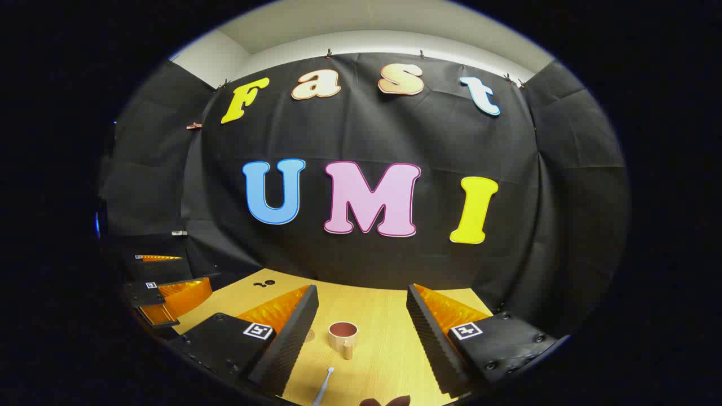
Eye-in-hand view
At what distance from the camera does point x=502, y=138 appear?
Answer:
Around 57.5 cm.
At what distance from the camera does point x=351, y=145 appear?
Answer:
Around 68.3 cm.
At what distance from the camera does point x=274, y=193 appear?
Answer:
Around 75.6 cm.
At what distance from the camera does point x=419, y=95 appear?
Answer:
Around 62.1 cm.
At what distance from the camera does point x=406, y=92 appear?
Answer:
Around 63.4 cm.
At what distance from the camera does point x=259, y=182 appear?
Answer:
Around 74.2 cm.
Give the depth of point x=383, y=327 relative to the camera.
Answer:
Depth: 48.3 cm.
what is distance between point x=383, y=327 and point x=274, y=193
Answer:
It's about 74.9 cm.
